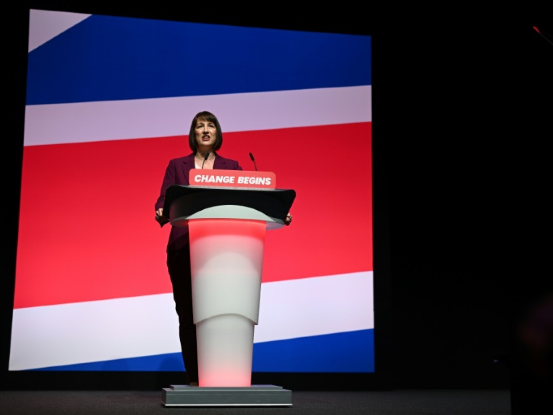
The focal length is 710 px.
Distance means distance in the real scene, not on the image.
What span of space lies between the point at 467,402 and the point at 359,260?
3.74 ft

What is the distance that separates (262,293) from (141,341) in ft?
2.27

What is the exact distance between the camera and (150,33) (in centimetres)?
408

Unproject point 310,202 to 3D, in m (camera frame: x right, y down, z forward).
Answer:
(0.19, -0.03, 4.05)

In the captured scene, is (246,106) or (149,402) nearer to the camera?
(149,402)

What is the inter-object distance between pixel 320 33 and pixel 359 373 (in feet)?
6.51

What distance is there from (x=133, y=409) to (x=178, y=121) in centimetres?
189

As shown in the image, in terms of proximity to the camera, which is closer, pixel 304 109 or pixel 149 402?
pixel 149 402

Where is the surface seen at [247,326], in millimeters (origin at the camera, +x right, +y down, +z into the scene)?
(-108, 440, 2619)

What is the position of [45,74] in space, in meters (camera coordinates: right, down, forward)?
(-1.27, -0.73, 3.94)

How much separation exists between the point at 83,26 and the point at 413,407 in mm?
2707

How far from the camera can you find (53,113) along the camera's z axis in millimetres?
3915

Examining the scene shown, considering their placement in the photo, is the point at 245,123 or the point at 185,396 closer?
the point at 185,396

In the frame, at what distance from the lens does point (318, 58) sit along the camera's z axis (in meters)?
4.19

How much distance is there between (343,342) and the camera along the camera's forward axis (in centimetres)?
393

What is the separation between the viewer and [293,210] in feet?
13.2

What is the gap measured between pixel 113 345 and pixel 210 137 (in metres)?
1.39

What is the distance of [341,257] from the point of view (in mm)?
4011

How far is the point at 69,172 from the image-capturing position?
3890mm

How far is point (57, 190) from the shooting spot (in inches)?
152

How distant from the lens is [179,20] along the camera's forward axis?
413cm
